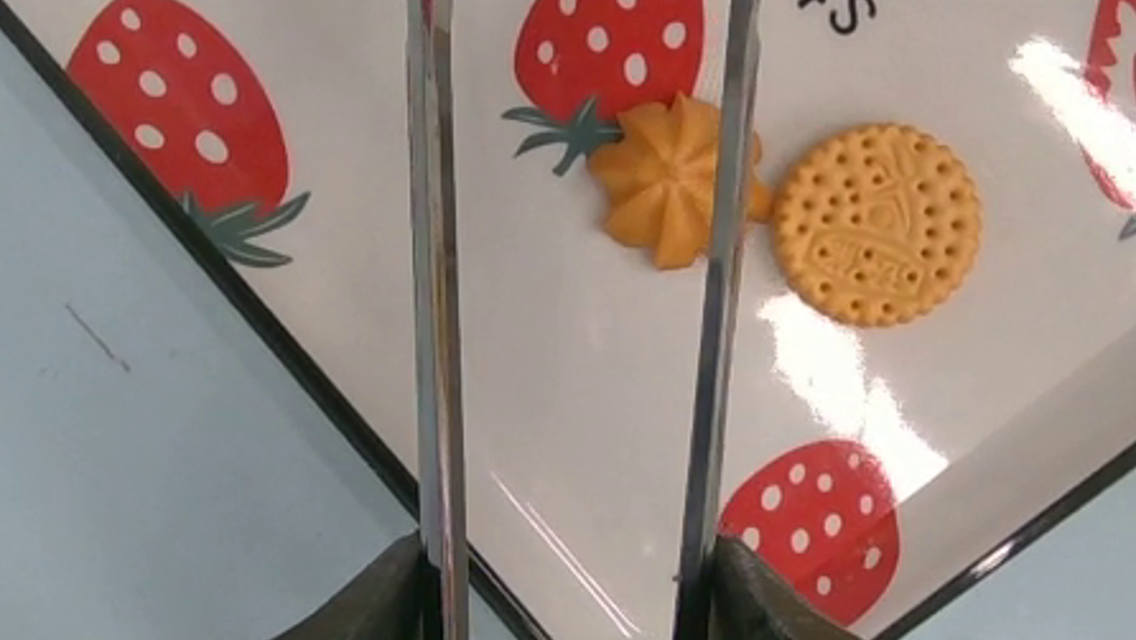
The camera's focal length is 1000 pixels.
the orange cookie at (880,215) width (real) - 5 centimeters.
the orange cookie at (880,215) depth (from camera) - 24 centimeters.
